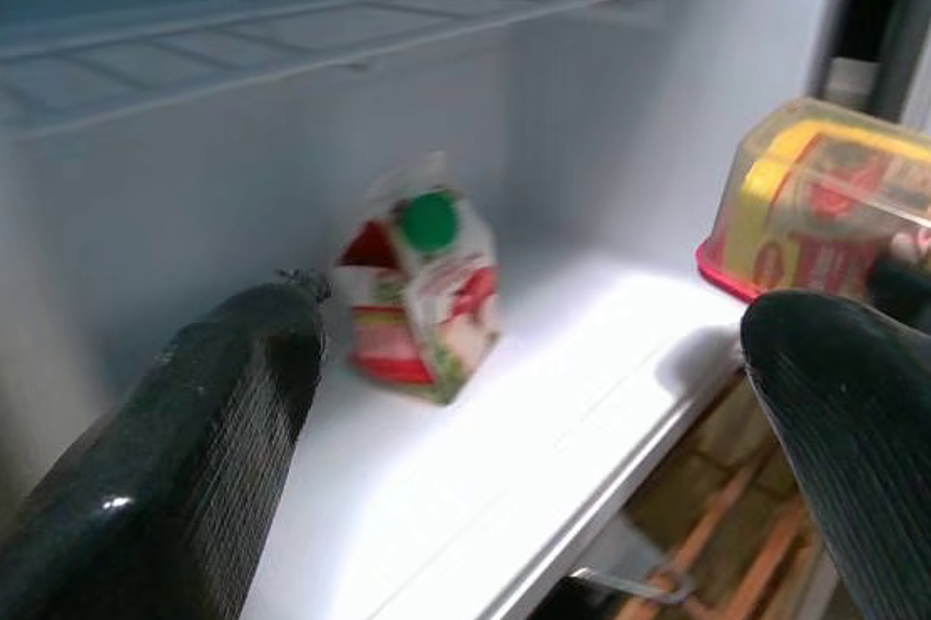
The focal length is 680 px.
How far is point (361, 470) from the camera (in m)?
0.321
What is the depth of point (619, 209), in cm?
44.5
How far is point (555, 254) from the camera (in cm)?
47.4
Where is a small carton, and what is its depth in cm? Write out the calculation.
Position in the image: (415, 271)
Opposite edges: (409, 165), (421, 394)
Size in the image = √((421 - 409)² + (394 - 165)²) = 229 px
True size ≈ 11.8 cm
Distance = focal length · true size / size in the image = 680 · 11.8 / 229 = 35.0 cm
